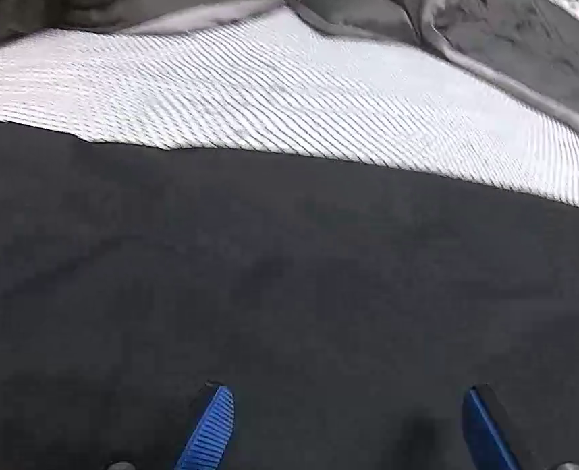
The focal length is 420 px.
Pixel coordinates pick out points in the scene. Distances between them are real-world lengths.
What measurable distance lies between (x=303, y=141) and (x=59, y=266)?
208mm

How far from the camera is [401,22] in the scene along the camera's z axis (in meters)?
0.575

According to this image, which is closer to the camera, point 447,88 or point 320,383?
point 320,383

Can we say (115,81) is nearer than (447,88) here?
Yes

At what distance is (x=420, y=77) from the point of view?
1.645ft

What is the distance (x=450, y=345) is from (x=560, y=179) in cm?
32.8

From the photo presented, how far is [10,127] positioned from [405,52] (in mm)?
526

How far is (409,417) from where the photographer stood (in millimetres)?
149

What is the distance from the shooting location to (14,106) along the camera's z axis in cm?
30.2

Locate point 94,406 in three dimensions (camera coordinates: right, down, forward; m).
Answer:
(-0.079, 0.064, 0.139)

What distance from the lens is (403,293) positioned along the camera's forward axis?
7.80 inches

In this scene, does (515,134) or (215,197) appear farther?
(515,134)

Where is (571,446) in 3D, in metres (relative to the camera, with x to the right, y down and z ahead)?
(0.128, 0.095, 0.137)

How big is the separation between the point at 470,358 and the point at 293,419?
8.9 cm

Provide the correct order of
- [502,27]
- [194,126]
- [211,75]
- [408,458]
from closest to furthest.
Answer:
[408,458] < [194,126] < [211,75] < [502,27]

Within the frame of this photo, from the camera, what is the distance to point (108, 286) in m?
0.182

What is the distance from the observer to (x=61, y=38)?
42.6 cm

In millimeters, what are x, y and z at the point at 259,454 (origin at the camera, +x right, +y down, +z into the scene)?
(-13, 78, 133)

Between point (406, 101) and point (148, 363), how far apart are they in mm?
390

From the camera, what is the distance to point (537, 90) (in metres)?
0.526

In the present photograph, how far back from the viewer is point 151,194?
230 mm

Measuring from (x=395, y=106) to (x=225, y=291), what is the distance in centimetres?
31.4

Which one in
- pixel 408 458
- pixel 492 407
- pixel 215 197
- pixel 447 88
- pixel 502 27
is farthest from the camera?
pixel 502 27
